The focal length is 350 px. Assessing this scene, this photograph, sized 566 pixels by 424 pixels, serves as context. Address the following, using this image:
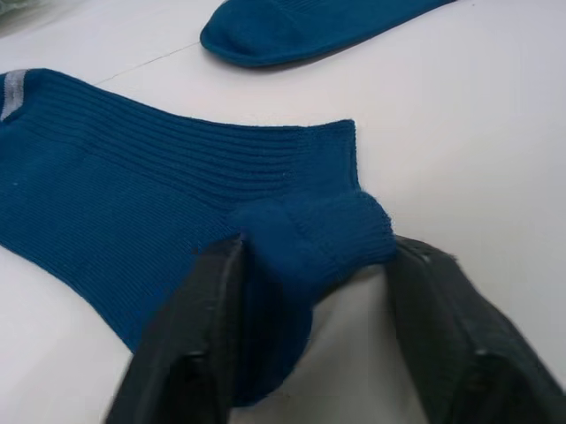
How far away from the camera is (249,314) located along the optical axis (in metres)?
0.083

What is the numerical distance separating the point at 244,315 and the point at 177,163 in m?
0.066

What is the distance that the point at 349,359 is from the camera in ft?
0.296

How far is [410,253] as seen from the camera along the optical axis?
2.95 inches

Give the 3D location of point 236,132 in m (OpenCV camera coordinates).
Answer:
(-0.017, -0.029, 0.128)

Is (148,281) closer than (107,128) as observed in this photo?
Yes

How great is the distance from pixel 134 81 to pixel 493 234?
7.09 inches

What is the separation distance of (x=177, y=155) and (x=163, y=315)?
0.079 metres

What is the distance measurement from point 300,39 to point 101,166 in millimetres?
115

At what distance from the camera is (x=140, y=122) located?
146 mm

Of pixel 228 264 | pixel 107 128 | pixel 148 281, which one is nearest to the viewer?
pixel 228 264

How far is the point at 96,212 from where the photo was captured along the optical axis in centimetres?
11.6

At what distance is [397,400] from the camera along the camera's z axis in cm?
8.4

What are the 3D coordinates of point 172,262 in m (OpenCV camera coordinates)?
(-0.032, 0.015, 0.101)

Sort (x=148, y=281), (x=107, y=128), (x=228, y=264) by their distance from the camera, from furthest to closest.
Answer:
(x=107, y=128)
(x=148, y=281)
(x=228, y=264)

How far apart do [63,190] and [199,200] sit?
53 mm

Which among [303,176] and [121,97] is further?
[121,97]

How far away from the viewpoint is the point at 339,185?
108 millimetres

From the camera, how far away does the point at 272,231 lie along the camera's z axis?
85mm

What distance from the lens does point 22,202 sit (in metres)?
0.123

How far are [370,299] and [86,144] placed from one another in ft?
0.401

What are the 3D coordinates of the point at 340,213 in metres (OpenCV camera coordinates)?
(0.014, 0.001, 0.088)

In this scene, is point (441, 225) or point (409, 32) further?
point (409, 32)
